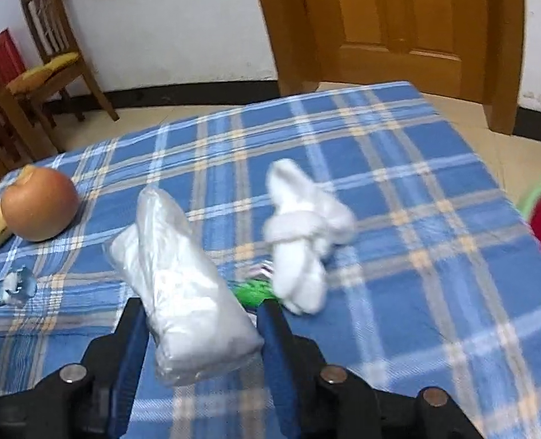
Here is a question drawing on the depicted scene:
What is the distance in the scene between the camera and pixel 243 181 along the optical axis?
0.296 meters

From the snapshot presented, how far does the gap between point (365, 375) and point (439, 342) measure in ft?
0.154

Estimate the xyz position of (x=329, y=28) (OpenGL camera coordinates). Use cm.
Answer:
(28.9, 82.1, -135.8)

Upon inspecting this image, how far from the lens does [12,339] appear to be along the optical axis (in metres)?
0.206

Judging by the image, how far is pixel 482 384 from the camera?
5.90 inches

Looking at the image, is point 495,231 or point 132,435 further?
point 495,231

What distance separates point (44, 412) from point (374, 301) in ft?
0.594

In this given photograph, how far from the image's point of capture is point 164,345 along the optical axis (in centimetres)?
9.8

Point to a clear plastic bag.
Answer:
[183, 292]

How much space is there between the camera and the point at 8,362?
7.61 inches

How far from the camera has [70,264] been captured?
255mm

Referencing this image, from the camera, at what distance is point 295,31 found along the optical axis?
50.10 inches

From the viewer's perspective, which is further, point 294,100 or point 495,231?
point 294,100

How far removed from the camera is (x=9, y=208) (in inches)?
9.62

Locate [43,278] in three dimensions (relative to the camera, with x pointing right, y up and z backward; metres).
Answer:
(-0.187, -0.051, -0.246)

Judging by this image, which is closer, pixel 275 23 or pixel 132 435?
pixel 132 435

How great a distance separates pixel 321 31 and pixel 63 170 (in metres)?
1.363

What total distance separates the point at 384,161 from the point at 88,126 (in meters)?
1.953
